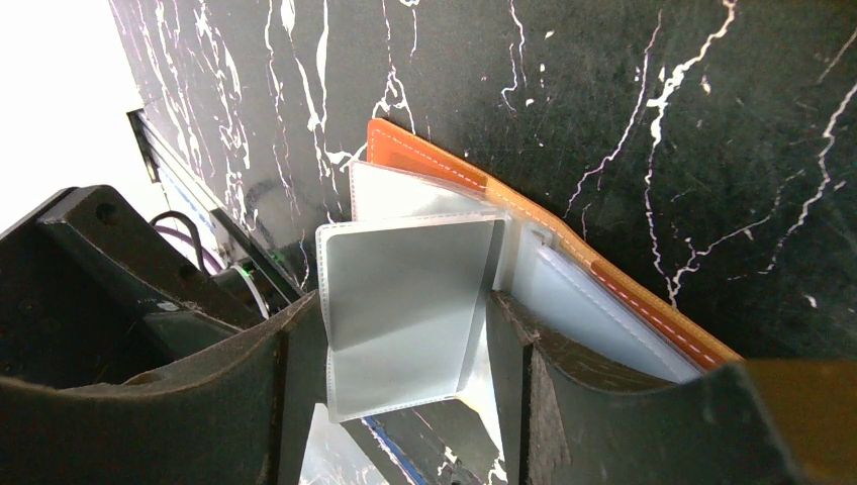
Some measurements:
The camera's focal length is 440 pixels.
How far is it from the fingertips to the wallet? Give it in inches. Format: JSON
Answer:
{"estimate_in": 1.3}
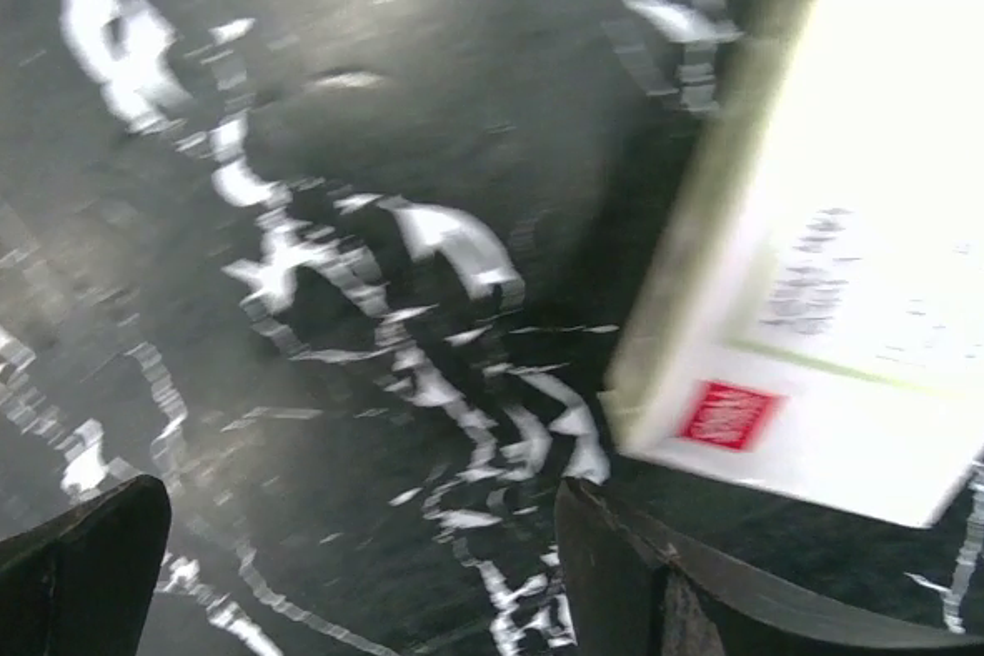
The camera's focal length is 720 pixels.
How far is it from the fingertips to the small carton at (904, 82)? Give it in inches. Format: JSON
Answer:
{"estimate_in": 4.6}
